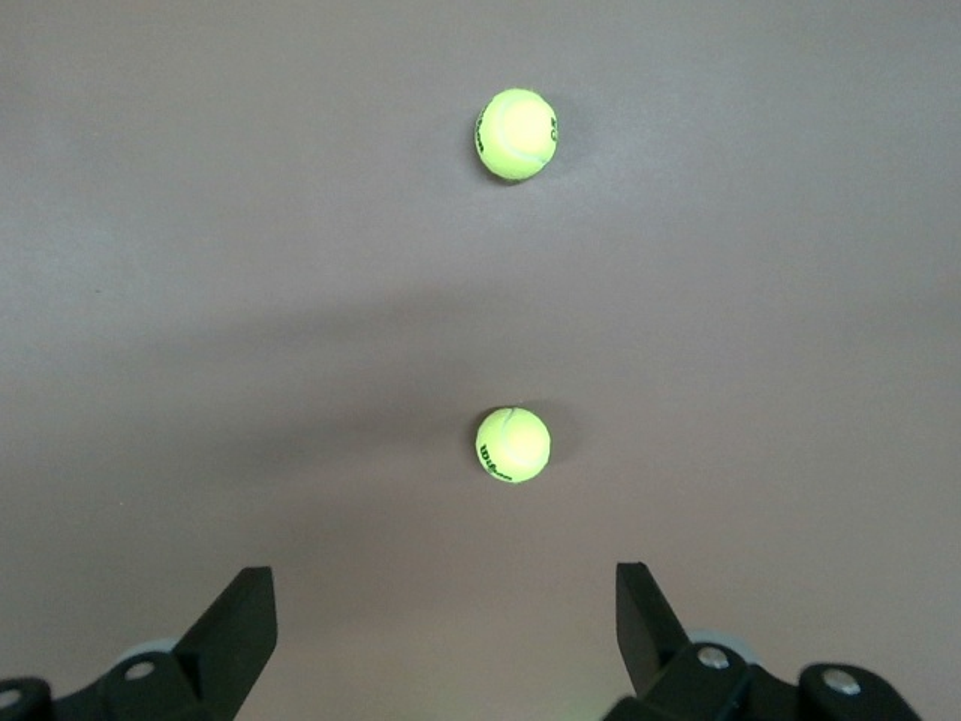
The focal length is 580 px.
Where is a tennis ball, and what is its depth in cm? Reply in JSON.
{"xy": [515, 134], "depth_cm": 44.7}
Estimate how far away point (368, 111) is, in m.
0.49
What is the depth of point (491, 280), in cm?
53.1
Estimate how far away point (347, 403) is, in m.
0.56
